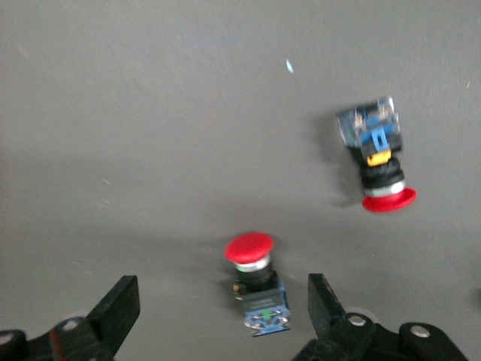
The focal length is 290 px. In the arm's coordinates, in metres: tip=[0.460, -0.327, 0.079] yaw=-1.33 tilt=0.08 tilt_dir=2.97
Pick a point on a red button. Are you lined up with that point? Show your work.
Red button: pixel (256, 280)
Where the gripper would land: (232, 247)
Error right in the picture: about 0.018 m
Error up in the picture: about -0.026 m
Picture right, in the arm's axes = (cos(yaw), sin(yaw)) = (cos(-1.33), sin(-1.33)) = (0.238, -0.971)
Picture up, in the arm's axes = (-sin(yaw), cos(yaw)) = (0.971, 0.238)
Move = error right * picture right + error up * picture up = 0.018 * (0.238, -0.971) + (-0.026) * (0.971, 0.238) = (-0.021, -0.024) m
Goal = tip + move = (0.460, -0.327) + (-0.021, -0.024) = (0.439, -0.351) m
Distance to move = sqrt((-0.021)^2 + (-0.024)^2) = 0.032 m
Lined up (within 0.02 m)? 0.032 >= 0.02, so no
